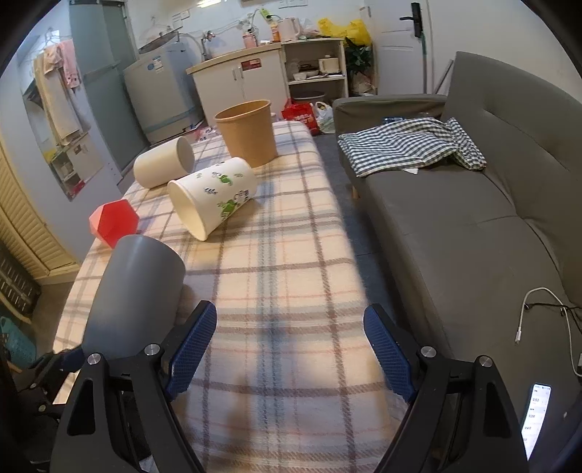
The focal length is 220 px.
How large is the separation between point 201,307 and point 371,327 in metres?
0.086

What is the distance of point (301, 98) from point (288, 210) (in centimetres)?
170.2

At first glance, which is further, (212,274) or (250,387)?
(212,274)

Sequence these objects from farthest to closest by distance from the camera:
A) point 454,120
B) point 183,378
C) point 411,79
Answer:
point 411,79 → point 454,120 → point 183,378

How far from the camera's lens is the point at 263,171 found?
1.005ft

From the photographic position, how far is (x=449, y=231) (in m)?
0.426

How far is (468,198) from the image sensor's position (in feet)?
1.572

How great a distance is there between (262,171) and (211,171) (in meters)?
0.111

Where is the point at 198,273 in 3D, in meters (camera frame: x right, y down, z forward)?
(-0.088, 0.028, 0.199)

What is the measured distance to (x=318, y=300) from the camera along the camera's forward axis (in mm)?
162

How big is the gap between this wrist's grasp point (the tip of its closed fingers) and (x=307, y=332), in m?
0.031

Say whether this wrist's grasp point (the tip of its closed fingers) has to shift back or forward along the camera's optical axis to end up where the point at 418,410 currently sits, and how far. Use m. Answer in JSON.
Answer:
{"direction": "back", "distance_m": 0.085}

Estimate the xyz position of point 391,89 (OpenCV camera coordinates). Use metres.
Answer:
(0.783, -1.216, 1.318)

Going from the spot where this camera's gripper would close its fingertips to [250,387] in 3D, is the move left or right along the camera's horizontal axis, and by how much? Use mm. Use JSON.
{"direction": "left", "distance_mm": 28}

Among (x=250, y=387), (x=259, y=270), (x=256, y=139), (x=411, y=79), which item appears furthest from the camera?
(x=411, y=79)

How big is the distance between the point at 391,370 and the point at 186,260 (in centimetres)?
20.7

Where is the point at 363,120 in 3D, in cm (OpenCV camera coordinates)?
(30.3, -52.2, 80.4)

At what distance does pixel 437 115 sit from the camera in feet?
2.403

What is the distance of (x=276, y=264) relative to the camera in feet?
0.628

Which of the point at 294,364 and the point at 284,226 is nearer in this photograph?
the point at 294,364

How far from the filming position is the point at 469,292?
325 mm

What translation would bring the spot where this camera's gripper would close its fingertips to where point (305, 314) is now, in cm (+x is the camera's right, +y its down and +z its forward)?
(0.9, 1.4, 2.7)

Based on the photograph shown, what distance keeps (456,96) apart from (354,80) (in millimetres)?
1305

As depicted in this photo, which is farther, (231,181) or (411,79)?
(411,79)

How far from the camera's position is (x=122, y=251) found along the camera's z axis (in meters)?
0.134

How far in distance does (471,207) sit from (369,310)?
584 millimetres

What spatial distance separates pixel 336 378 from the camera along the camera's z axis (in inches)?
4.76
